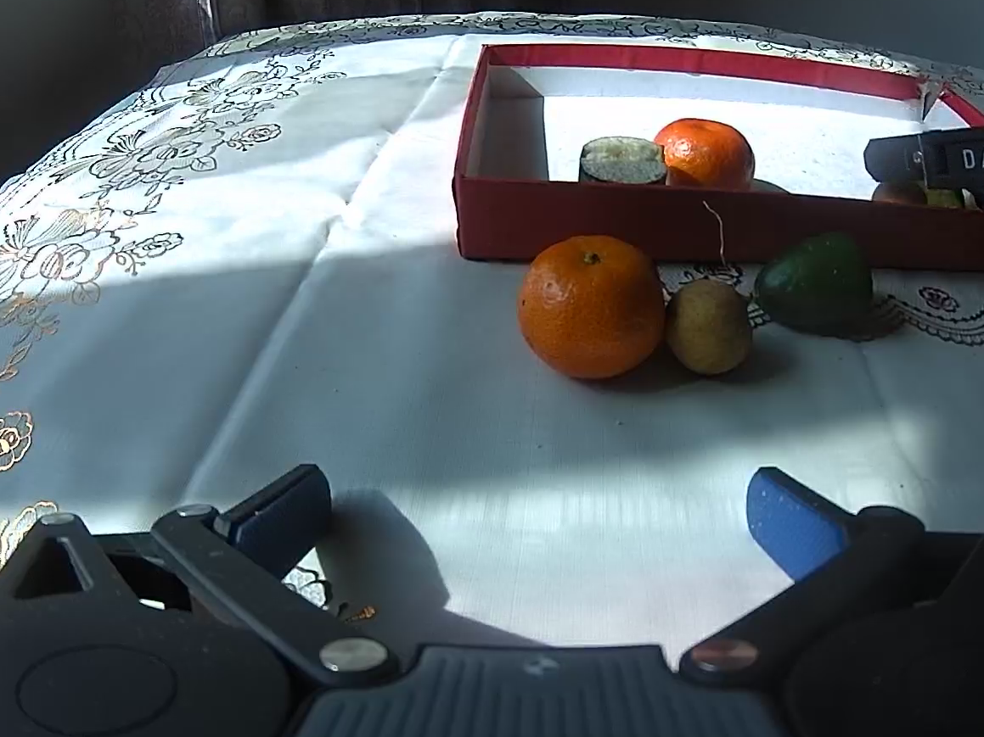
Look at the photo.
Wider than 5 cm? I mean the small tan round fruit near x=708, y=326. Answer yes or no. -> No
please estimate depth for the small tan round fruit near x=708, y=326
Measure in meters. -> 0.179 m
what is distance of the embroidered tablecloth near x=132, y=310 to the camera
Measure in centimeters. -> 21.2 cm
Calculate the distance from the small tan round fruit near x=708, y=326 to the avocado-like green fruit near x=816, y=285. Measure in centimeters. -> 4.9 cm
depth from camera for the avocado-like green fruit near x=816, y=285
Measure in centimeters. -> 19.7 cm
